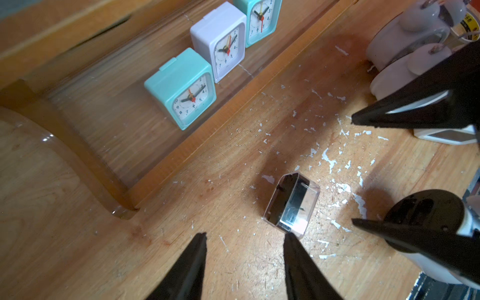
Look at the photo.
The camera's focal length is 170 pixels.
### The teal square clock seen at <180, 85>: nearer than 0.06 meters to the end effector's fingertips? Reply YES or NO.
NO

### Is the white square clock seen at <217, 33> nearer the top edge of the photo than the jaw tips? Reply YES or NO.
YES

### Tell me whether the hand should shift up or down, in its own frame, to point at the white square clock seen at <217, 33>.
up

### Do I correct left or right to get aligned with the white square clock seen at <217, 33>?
left

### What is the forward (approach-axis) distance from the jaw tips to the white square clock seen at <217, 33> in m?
0.146

